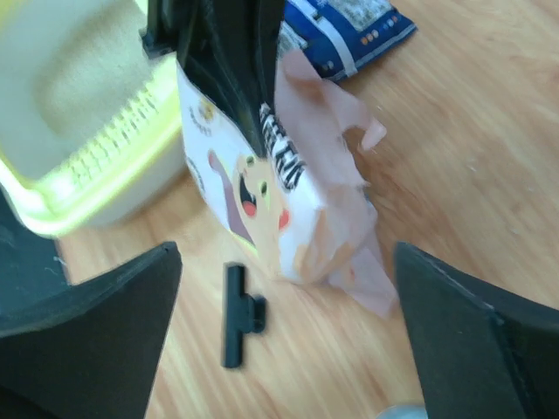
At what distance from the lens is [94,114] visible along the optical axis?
0.522 metres

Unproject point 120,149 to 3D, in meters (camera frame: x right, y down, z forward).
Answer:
(-0.152, -0.057, 0.361)

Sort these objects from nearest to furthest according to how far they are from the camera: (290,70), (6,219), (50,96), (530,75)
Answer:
(290,70)
(530,75)
(6,219)
(50,96)

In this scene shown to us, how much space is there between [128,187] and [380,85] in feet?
0.897

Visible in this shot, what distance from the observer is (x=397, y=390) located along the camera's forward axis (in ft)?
0.330

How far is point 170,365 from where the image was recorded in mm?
99

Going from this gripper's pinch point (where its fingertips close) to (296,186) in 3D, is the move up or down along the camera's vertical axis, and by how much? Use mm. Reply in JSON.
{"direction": "up", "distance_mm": 29}

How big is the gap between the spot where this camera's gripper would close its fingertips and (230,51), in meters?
0.119

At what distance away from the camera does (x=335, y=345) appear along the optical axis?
0.336 meters

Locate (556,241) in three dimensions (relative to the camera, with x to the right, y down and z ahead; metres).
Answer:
(0.224, 0.026, 0.294)

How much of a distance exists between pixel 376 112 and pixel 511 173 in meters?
0.137

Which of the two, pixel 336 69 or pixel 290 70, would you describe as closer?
pixel 290 70

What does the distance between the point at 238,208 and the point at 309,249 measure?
0.097 metres

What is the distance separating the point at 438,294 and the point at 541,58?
1.160 ft

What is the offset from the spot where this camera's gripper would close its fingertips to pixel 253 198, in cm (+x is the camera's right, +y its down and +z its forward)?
(-1.6, -2.5, 13.0)

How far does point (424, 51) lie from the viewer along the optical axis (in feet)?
1.234

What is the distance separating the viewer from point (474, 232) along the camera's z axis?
0.318 meters

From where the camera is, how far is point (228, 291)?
379 millimetres

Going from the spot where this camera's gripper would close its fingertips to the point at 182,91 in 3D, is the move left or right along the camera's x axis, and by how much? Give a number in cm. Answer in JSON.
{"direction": "left", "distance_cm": 6.9}

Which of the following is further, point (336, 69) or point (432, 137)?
point (336, 69)

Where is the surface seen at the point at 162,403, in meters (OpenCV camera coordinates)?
(-0.029, 0.048, 0.093)

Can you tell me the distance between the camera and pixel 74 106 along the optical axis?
1.772 ft

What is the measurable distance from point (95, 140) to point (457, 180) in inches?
13.89

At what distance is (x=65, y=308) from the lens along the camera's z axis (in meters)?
0.078

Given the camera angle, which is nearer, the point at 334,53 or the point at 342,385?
the point at 342,385

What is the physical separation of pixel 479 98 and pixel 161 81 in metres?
0.304

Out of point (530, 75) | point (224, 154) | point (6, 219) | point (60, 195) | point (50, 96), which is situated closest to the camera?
point (224, 154)
